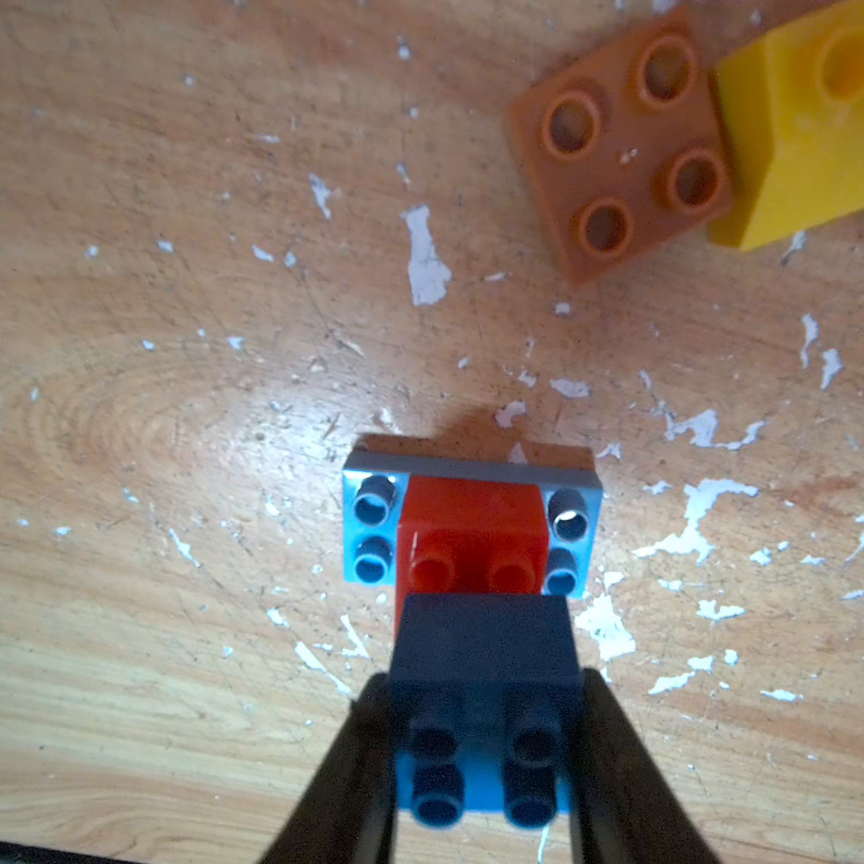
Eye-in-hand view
Slicing the image top to bottom at a point between the yellow brick near (847, 94) and the blue lego brick near (482, 667), would the blue lego brick near (482, 667) be in the left or right half?
=> left
Rotate the picture 90 degrees clockwise. Does the blue lego brick near (482, 667) end up above or below the yellow brick near (847, 94)?
=> above
